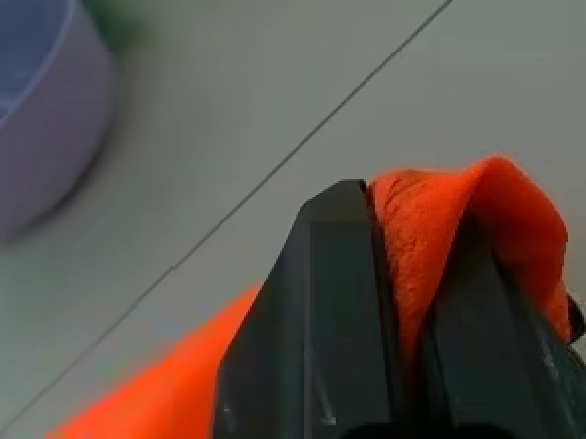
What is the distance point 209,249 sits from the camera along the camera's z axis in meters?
0.270

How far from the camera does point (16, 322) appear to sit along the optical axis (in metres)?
0.315

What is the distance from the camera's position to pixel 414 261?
72mm

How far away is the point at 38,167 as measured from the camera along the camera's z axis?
1.012 ft

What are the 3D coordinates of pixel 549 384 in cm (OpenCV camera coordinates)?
(2.1, 1.3, 6.4)

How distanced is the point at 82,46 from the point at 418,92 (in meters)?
0.140

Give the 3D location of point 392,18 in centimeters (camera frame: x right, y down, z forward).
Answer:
(3.6, -7.4, 28.4)

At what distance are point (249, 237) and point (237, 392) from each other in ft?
0.644

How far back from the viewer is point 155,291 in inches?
10.79

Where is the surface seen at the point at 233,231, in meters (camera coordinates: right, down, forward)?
(-0.020, 0.003, 0.267)

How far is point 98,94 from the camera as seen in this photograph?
1.039 ft

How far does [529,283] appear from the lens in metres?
0.083

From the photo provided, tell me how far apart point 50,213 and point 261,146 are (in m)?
0.119

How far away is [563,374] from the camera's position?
6.6 centimetres

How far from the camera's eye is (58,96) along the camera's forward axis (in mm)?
300
